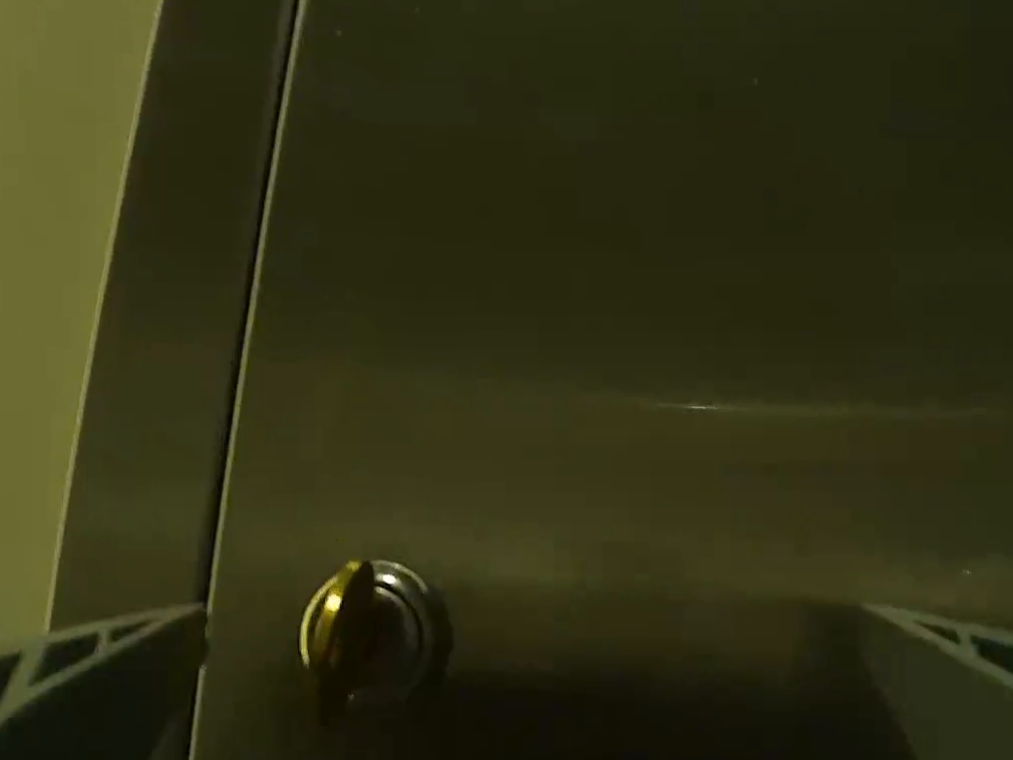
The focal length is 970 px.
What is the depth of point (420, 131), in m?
0.159
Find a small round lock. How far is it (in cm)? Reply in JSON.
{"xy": [411, 628], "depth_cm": 14.0}
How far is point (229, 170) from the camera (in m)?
0.160
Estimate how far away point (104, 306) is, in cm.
15.7
